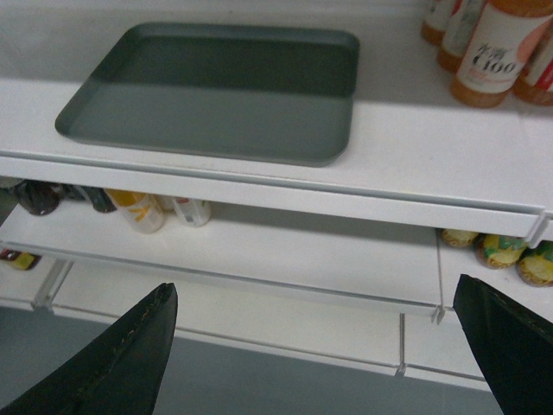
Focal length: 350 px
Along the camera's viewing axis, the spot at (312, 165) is 36.0 cm out.
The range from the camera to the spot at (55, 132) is 42.2 cm.
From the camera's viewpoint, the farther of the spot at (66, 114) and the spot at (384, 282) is the spot at (384, 282).
